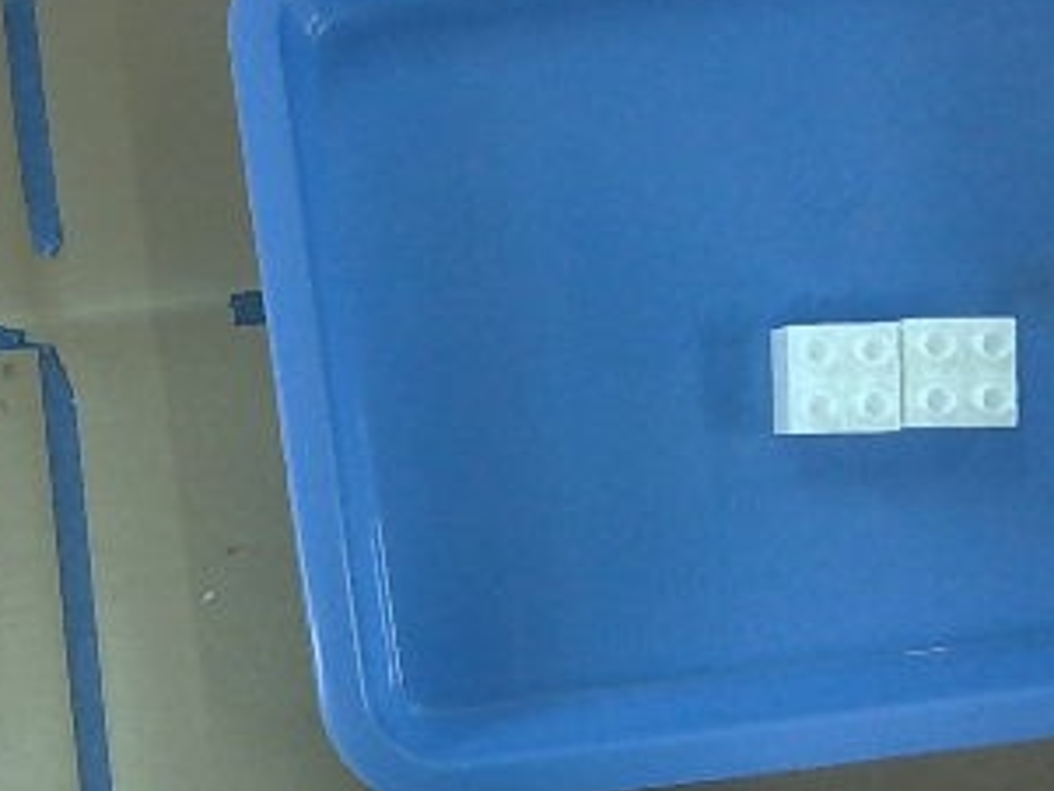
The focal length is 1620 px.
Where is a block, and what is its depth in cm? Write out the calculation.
Pixel: (831, 369)
Opposite edges: (775, 378), (898, 378)
Apparent size = 898 - 775 = 123 px
Physical size ~ 3.5 cm
Depth = focal length * physical size / apparent size = 1620 * 3.5 / 123 = 46.1 cm
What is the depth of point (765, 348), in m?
0.495
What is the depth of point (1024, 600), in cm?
49.2
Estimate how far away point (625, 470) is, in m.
0.497
